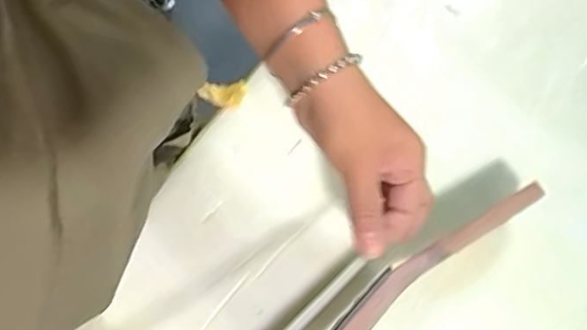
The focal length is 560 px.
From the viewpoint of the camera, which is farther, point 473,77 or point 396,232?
point 473,77

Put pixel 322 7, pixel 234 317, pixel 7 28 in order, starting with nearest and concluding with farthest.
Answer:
1. pixel 7 28
2. pixel 322 7
3. pixel 234 317

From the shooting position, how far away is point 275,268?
40.9 centimetres

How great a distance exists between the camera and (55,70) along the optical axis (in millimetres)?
168

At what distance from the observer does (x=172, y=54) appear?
0.673ft

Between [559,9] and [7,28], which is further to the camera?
[559,9]

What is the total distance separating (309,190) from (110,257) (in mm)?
187

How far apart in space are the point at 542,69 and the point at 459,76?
73 millimetres

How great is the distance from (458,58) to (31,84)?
39.5 centimetres

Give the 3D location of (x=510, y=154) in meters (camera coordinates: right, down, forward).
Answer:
(0.179, -0.009, 0.452)

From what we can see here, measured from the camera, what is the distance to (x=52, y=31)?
0.531 feet

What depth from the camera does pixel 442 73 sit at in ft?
1.570

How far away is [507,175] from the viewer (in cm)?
44.6

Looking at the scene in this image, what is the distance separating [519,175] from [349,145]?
0.195m

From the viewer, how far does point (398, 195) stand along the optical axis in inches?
13.27

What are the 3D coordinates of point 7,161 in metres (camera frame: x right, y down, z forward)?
(-0.084, -0.001, 0.165)

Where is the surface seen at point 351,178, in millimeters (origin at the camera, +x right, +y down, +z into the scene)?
(35, 8, 330)

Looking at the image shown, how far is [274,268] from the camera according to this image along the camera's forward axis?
0.409 m

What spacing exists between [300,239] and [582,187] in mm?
233

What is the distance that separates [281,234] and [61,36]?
27.2 cm

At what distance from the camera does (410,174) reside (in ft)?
1.091

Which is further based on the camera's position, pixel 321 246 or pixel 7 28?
pixel 321 246

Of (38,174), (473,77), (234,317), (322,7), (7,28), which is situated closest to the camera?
(7,28)
